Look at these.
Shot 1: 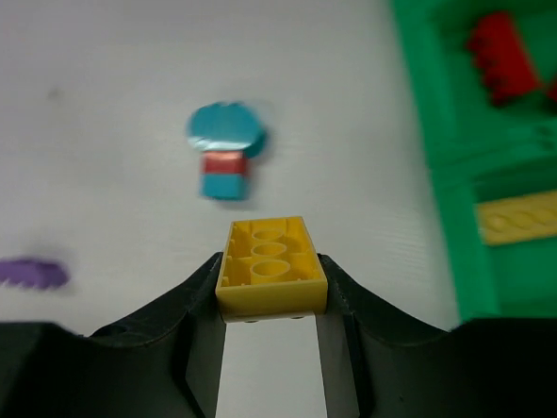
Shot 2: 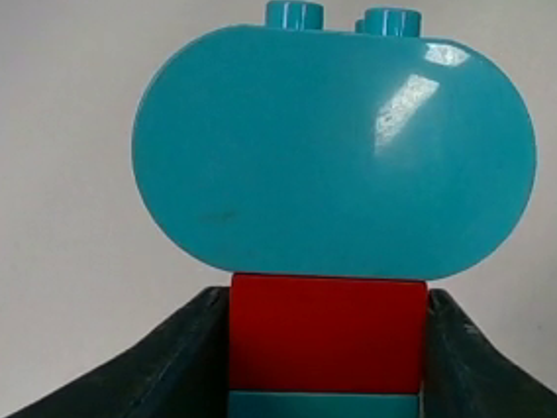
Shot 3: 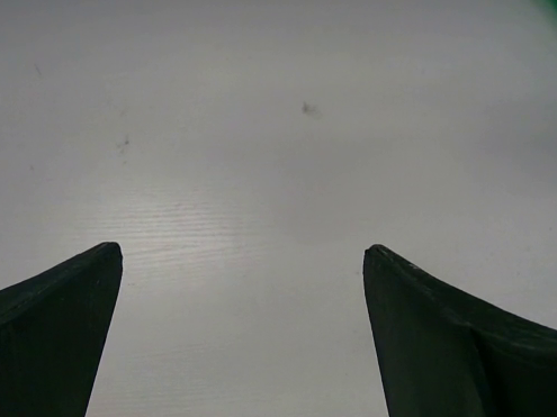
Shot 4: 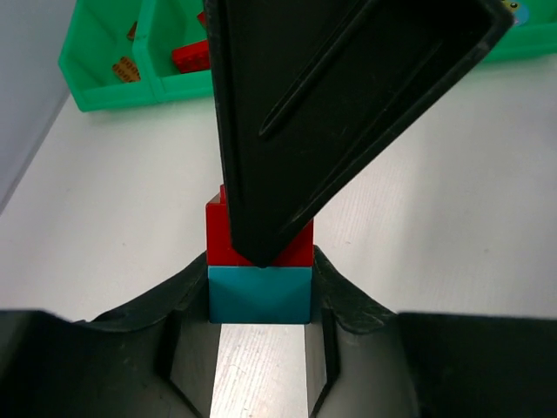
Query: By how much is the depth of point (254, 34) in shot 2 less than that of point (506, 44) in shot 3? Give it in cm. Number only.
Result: 41
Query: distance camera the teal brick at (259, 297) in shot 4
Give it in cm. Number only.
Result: 11
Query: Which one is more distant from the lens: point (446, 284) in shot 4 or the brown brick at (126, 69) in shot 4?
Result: brown brick at (126, 69) in shot 4
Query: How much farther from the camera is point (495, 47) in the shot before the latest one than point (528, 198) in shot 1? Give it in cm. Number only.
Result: 24
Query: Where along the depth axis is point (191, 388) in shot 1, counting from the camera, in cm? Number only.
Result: 8
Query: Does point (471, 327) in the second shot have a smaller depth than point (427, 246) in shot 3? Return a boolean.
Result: true
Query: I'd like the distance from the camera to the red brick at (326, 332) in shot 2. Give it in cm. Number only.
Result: 12
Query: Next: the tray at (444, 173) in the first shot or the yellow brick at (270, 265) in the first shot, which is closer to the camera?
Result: yellow brick
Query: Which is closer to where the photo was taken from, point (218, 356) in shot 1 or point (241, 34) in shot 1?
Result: point (218, 356) in shot 1
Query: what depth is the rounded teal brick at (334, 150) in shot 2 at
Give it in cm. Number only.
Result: 12
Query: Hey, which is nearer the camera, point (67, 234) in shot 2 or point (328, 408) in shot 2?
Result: point (328, 408) in shot 2
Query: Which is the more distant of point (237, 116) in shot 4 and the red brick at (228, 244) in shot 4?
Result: red brick at (228, 244) in shot 4
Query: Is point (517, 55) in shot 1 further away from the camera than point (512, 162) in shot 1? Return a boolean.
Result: true
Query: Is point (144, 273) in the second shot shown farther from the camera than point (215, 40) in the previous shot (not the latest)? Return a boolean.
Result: false
